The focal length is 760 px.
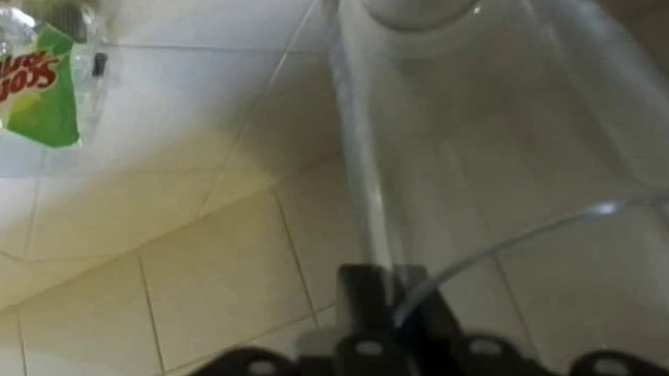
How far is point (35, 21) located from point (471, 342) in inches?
9.23

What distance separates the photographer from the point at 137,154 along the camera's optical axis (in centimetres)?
41.9

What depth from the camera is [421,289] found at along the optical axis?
0.154 metres

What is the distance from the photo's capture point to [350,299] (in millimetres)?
153

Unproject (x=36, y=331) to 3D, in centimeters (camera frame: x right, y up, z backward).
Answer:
(-21.4, -10.3, -51.9)

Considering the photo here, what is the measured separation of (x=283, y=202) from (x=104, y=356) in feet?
0.526

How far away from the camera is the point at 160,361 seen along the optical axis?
0.478m

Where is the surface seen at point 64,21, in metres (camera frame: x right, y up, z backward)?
(-0.111, 0.069, -0.305)

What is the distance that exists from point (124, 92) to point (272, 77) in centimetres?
7.7

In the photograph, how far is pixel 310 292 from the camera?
46.2cm

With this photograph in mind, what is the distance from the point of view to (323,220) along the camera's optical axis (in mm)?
477

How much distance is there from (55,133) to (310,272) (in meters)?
0.194

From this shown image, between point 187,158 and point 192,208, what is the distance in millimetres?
62

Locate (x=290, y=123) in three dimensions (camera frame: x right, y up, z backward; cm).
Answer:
(-2.6, 3.7, -44.1)

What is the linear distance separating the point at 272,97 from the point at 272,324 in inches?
5.61

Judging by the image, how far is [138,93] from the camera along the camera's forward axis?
37.3cm

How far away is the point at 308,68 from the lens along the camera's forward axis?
40.1 cm

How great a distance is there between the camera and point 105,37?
1.093ft
